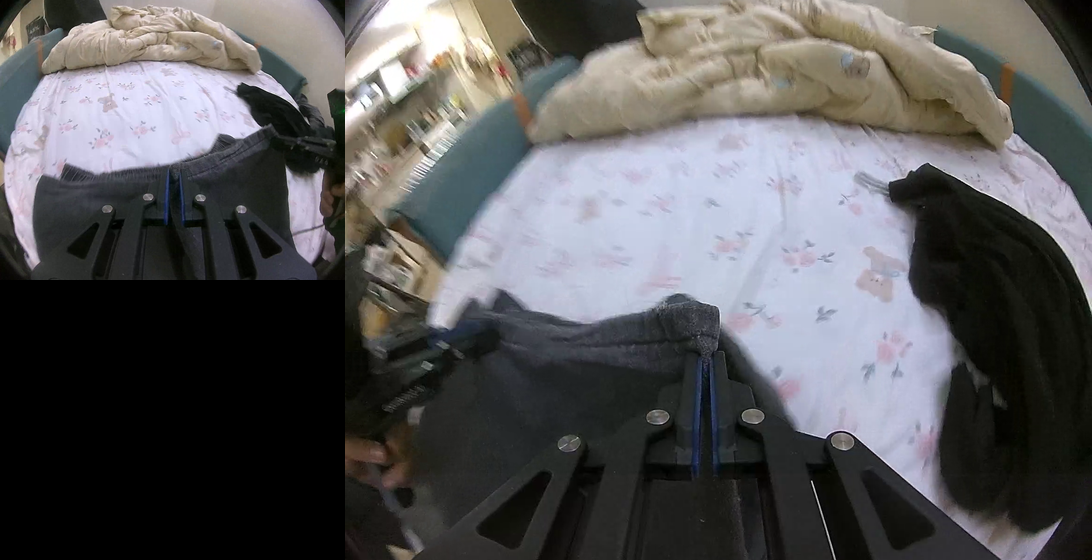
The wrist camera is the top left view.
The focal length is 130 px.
Operator: Report the depth value at the flowered bedsheet at <134, 103>.
Robot: 0.323 metres.
Operator: Range to the cream comforter at <151, 43>?
Robot: 0.462 metres.
Operator: Distance, the cream comforter at <151, 43> to the black garment at <278, 112>?
Robot: 0.563 metres.
Operator: Using depth, how far is the spot at <101, 96> from the flowered bedsheet at <134, 103>?
Robot: 0.101 metres.
Operator: camera to the spot at <137, 147> distance pls
Robot: 0.259 metres.
